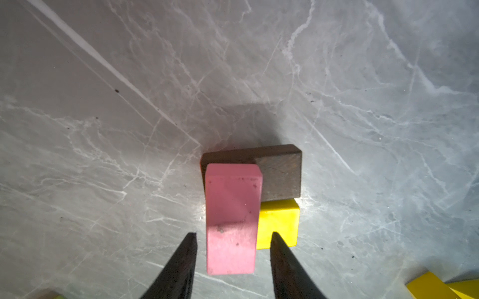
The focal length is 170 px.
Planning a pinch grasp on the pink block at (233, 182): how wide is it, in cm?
Probably around 2.8 cm.

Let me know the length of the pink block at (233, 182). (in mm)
It's about 63 mm long.

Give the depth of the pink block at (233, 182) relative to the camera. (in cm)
About 8.4 cm from the camera.

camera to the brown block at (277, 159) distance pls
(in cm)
9.8 cm, roughly.

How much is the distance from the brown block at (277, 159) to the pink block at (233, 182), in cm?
3.1 cm

